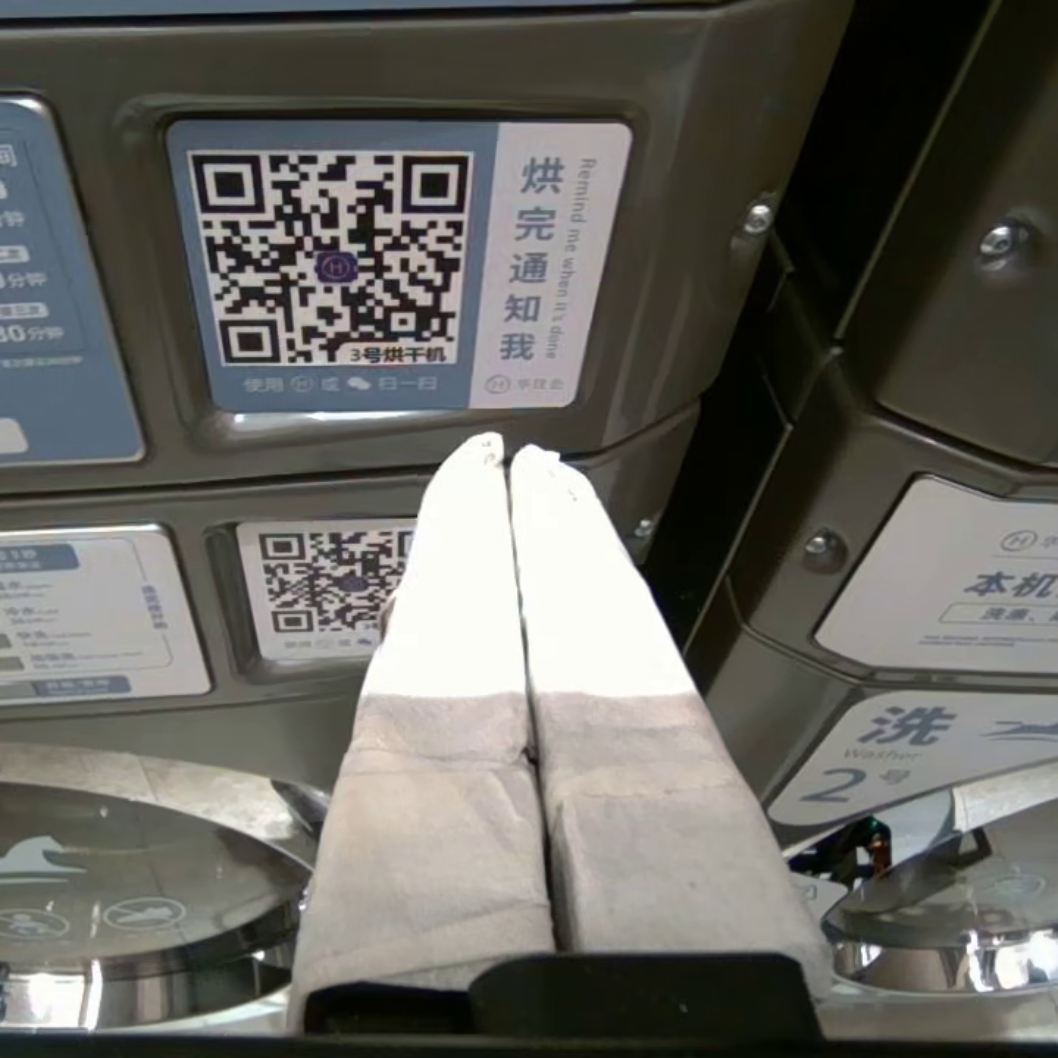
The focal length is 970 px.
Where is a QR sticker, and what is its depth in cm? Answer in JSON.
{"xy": [335, 225], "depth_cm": 21.9}
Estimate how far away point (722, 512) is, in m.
0.397
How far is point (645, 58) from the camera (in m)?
0.195
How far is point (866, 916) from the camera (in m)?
0.684
